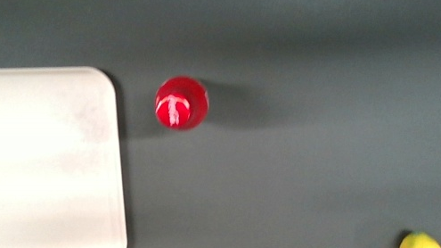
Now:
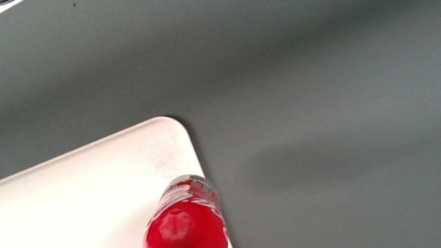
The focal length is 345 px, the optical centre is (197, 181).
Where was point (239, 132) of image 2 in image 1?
hidden
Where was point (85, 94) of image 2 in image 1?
[22, 15]
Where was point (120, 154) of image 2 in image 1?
[42, 91]
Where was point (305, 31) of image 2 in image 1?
[257, 39]
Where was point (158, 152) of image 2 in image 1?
[81, 102]
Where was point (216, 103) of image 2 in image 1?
[152, 76]
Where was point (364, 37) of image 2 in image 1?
[307, 66]
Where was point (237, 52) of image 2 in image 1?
[188, 33]
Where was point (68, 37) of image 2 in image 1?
out of view
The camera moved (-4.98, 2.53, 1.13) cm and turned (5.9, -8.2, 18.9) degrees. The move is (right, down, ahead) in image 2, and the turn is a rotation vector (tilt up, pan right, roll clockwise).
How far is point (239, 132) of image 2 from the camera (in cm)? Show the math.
Same point in image 1: hidden, so can't triangulate
Depth: about 42.8 cm
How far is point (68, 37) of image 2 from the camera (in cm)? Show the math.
Same point in image 1: out of view, so can't triangulate
Depth: about 41.9 cm
